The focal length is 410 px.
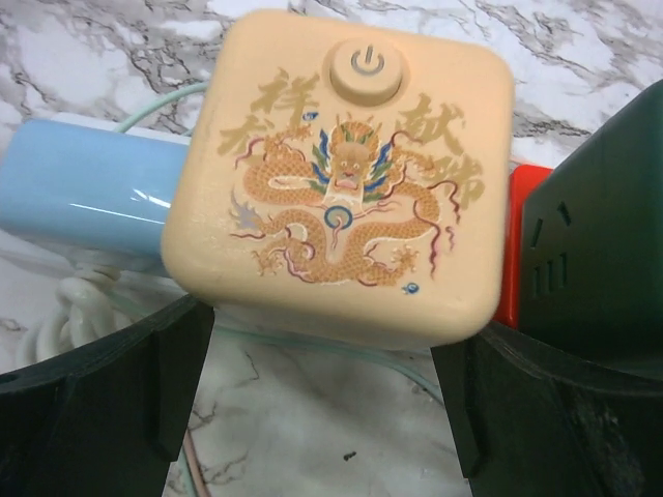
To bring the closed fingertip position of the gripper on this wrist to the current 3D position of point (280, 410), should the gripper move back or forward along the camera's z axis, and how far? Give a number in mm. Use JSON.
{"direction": "forward", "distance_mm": 43}

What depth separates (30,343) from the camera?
193 millimetres

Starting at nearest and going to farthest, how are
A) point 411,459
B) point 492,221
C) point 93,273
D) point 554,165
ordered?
point 492,221 < point 93,273 < point 411,459 < point 554,165

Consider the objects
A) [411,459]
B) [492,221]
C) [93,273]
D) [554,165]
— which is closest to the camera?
[492,221]

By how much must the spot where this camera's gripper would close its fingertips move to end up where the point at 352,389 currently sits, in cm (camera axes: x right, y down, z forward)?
(1.5, 4.7, 4.7)

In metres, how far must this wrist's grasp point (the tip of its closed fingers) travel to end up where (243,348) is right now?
0.070

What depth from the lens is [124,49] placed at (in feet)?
0.852

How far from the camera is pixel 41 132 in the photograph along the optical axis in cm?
8.5

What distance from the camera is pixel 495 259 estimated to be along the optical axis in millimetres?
63

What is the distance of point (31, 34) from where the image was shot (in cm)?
26.1

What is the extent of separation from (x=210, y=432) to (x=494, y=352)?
0.148 m

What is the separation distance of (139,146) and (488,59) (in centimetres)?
7.2

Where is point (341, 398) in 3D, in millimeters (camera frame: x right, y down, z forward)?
(3, 71, 194)

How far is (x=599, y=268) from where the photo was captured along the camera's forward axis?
89 millimetres

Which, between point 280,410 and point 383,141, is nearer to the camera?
point 383,141

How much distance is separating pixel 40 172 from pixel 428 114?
7.8 cm

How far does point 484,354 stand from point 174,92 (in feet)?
0.771

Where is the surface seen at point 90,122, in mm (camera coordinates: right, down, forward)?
(-146, -77, 241)

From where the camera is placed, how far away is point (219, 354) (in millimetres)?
199

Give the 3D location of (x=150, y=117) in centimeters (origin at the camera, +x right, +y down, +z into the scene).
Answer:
(-11.1, -8.0, 24.4)

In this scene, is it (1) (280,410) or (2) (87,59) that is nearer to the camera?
(1) (280,410)

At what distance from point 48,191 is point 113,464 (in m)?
0.059

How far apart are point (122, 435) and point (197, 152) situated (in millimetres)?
65

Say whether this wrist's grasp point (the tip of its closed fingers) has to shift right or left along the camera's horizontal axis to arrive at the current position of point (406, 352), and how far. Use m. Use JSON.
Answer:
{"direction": "right", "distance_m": 0.042}

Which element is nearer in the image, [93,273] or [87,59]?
[93,273]

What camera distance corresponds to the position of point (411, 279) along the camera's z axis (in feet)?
0.202

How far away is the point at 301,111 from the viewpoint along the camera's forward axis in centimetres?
6.9
